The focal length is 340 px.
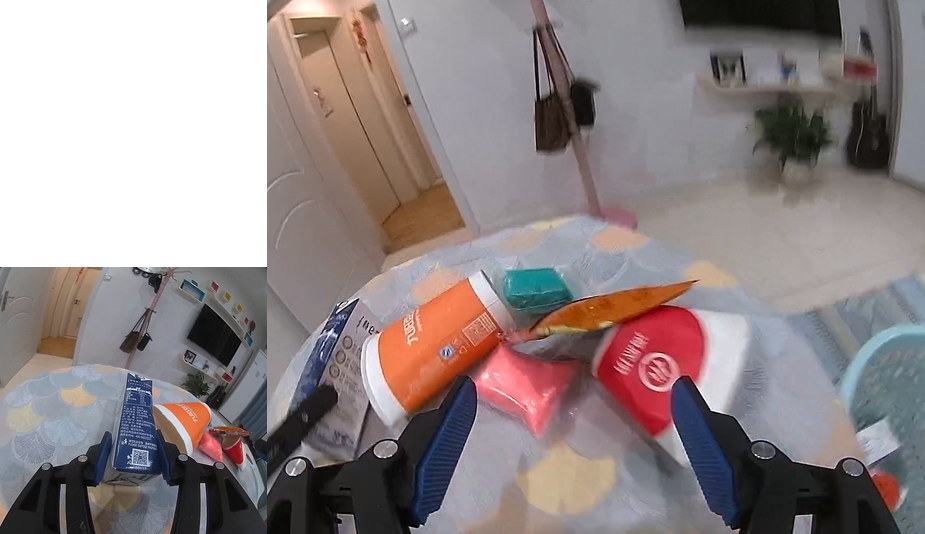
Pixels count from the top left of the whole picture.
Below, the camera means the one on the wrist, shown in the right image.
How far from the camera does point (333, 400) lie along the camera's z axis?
0.162 m

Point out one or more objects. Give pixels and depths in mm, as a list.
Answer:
- orange cup (430,350): 187 mm
- pink packet (531,391): 182 mm
- red cup (654,366): 160 mm
- patterned counter (578,519): 138 mm
- teal block (537,287): 231 mm

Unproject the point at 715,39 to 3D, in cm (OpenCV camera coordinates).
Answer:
(60.5, -115.0, 132.4)

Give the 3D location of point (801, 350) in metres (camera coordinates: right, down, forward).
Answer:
(0.133, 0.050, 0.184)

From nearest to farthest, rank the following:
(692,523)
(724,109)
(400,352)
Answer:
(692,523) < (400,352) < (724,109)

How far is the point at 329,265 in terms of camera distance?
1.432m

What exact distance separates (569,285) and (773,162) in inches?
77.01

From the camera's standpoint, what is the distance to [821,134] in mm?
1392

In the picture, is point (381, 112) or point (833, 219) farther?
point (381, 112)

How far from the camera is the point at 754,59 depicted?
1392mm

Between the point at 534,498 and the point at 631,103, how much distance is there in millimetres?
1663

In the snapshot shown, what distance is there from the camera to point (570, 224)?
0.337 metres

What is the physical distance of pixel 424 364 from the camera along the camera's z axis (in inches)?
7.26

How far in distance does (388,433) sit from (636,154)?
5.517 feet

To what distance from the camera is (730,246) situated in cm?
139.2

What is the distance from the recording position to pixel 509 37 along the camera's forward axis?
4.040ft

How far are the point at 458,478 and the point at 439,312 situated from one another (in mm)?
108

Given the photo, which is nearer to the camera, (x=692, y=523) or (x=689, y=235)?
(x=692, y=523)
